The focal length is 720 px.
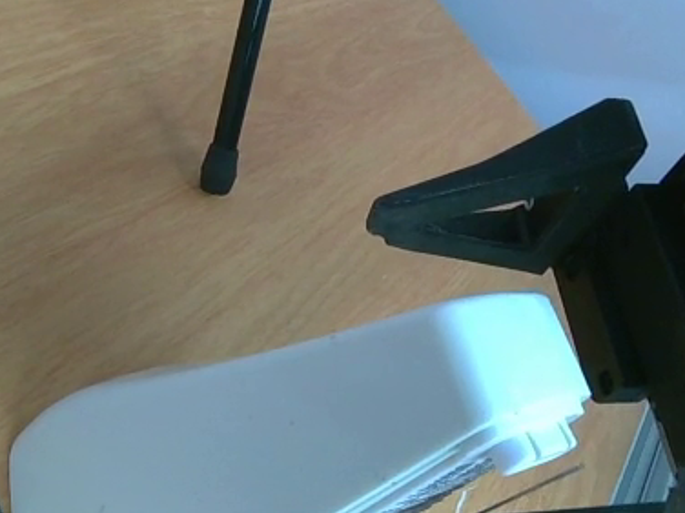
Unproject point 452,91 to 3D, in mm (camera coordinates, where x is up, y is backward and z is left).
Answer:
(135, -585, -90)

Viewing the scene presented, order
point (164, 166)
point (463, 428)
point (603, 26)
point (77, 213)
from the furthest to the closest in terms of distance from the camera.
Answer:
1. point (603, 26)
2. point (164, 166)
3. point (77, 213)
4. point (463, 428)

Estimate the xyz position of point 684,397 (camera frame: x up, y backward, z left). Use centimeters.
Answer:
(-3.8, -19.2, -9.1)

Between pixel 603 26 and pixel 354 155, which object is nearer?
pixel 354 155

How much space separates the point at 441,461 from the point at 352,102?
39.0 cm

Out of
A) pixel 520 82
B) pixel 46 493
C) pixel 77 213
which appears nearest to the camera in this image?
pixel 46 493

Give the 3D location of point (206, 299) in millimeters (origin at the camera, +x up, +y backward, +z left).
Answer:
(-21, -344, 66)

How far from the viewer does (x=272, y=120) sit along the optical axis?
1.426 ft

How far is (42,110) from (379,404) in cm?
27.0

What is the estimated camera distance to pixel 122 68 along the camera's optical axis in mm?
383

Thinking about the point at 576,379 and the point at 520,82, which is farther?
the point at 520,82

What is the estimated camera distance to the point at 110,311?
311 millimetres

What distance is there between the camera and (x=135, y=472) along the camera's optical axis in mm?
192

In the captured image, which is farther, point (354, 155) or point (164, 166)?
point (354, 155)

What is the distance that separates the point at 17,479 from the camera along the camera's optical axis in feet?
0.81

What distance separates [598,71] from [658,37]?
0.185ft

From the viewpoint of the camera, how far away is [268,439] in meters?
0.16

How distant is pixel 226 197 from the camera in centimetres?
38.4

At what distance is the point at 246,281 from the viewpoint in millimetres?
365

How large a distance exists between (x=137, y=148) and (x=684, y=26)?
1.550ft

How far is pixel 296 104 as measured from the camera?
45.6 cm

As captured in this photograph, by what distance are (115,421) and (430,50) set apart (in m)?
0.47

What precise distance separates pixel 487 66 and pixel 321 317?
14.34 inches
